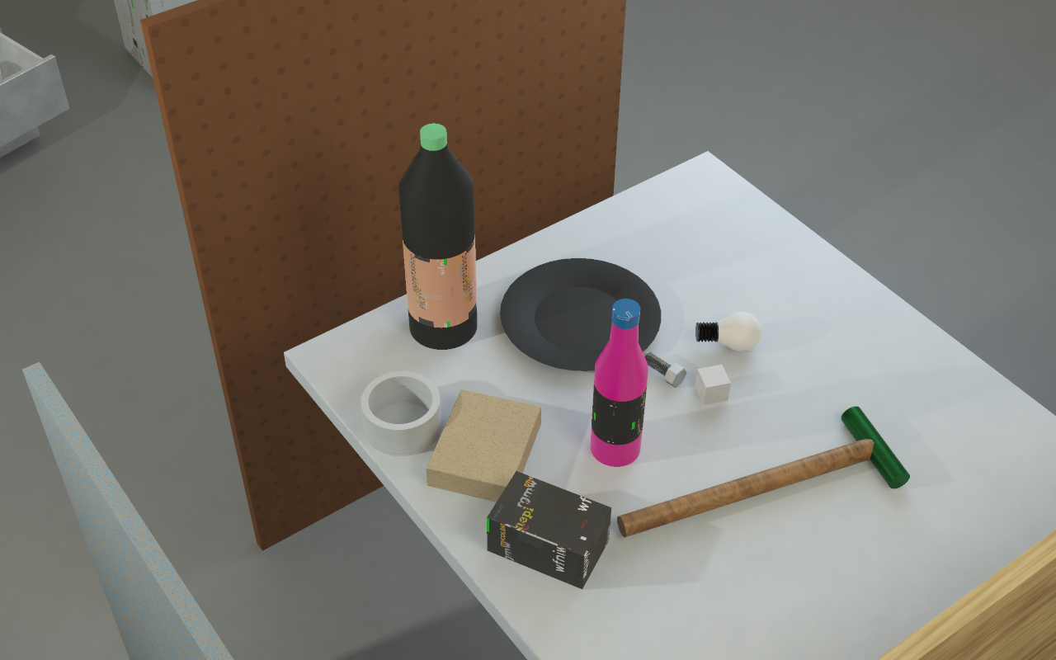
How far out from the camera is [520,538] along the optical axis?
1487 mm

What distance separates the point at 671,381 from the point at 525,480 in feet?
0.879

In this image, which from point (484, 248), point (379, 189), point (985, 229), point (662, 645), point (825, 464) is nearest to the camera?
point (662, 645)

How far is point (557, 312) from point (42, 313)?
1380mm

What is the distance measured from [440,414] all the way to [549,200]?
26.98 inches

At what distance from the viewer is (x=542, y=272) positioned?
183.7cm

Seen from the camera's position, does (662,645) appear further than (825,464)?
No

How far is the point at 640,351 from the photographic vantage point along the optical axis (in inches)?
59.86

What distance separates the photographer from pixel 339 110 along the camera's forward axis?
1864mm

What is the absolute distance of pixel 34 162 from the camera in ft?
10.118

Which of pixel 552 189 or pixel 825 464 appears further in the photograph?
pixel 552 189

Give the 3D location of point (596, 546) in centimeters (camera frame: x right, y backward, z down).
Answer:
(7.5, -149.6, 23.5)

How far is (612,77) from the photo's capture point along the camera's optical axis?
216.3cm

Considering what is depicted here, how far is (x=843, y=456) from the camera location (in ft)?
5.259

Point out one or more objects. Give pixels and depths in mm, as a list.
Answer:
- bulb (732, 332): 1724 mm
- bolt (667, 370): 1706 mm

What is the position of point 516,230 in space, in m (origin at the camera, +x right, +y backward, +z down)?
(-0.019, -2.244, -0.162)

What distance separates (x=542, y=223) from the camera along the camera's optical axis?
7.464ft

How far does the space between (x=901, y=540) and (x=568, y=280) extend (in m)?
0.554
